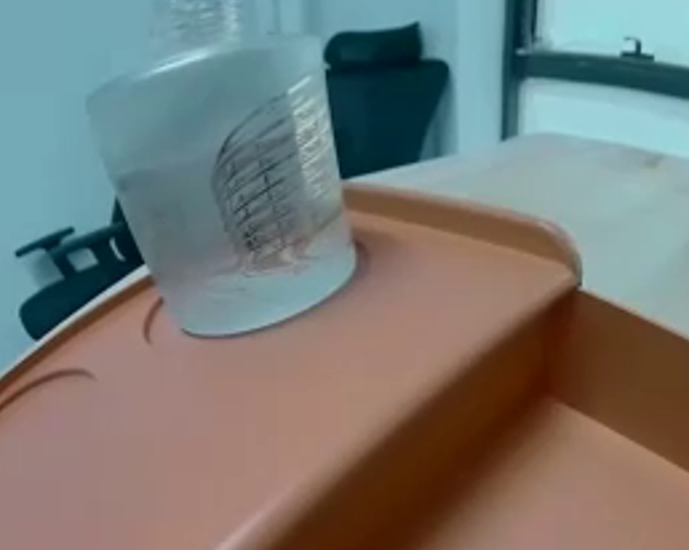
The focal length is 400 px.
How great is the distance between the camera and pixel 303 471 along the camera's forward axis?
77mm

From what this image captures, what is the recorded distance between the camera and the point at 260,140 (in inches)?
4.16

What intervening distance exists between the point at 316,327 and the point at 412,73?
1.462 m

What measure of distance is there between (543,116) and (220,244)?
167.4 cm

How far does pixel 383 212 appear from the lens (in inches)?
7.29

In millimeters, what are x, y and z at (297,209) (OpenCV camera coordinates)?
(-12, -17, 118)

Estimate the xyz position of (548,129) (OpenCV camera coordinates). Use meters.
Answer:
(0.714, -0.605, 1.489)

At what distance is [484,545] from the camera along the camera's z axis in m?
0.100

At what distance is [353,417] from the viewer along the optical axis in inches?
3.39

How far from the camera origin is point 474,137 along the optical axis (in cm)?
148.4

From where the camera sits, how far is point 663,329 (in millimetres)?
97

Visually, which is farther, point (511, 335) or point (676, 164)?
point (676, 164)

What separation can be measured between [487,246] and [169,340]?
0.110 metres

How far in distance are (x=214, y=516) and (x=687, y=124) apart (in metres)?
1.555

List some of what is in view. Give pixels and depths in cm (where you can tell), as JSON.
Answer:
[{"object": "clear measuring cup", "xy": [225, 180]}, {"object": "orange box", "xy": [463, 377], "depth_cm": 9.5}]

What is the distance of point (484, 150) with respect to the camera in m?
0.686

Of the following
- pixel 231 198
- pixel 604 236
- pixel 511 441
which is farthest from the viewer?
pixel 604 236

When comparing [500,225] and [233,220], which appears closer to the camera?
[233,220]
